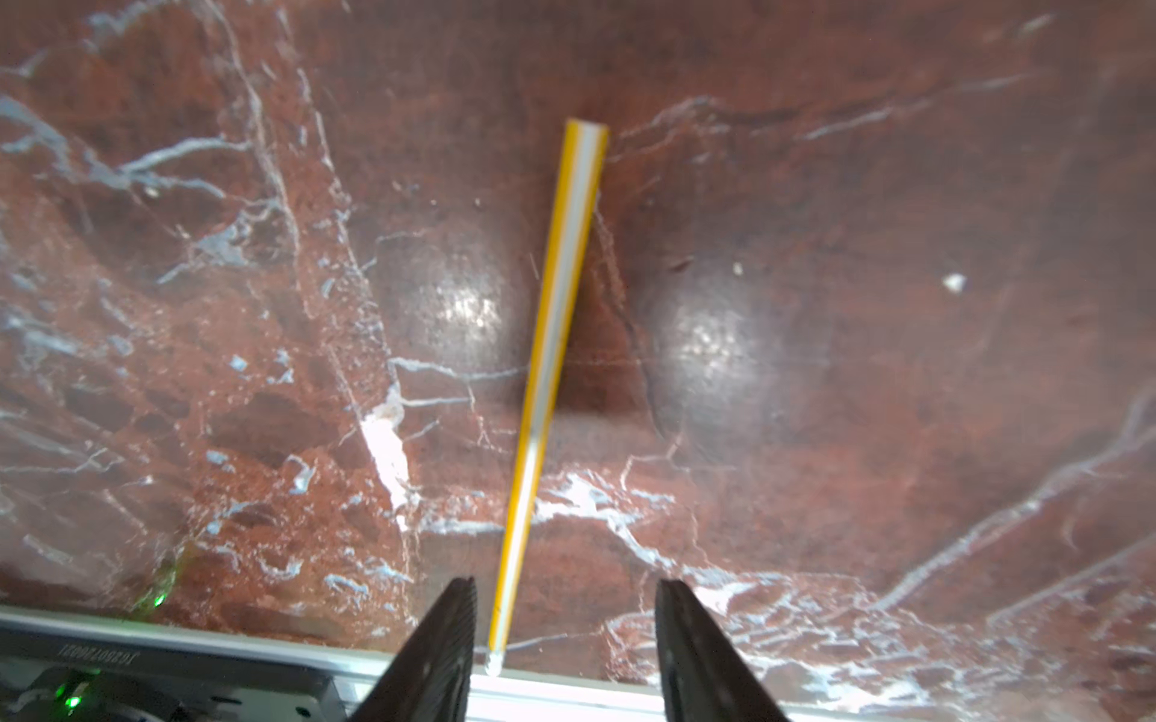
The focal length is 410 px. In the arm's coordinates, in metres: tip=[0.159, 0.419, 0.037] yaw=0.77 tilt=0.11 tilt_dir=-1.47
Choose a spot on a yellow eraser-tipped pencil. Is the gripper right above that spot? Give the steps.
Yellow eraser-tipped pencil: pixel (584, 146)
Spot straight below the gripper: (575, 490)
Error right in the picture ≈ 0.000 m
Error up in the picture ≈ 0.086 m
Picture right, in the arm's axes = (cos(yaw), sin(yaw)) = (cos(0.77), sin(0.77)) = (0.718, 0.696)
Picture up, in the arm's axes = (-sin(yaw), cos(yaw)) = (-0.696, 0.718)
Move = error right × picture right + error up × picture up = 0.000 × (0.718, 0.696) + 0.086 × (-0.696, 0.718) = (-0.060, 0.062) m
Goal = tip + move = (0.159, 0.419) + (-0.060, 0.062) = (0.099, 0.481) m
Distance to move = √((-0.060)² + 0.062²) = 0.086 m
Lined up (within 0.02 m)? 0.086 ≥ 0.02, so no
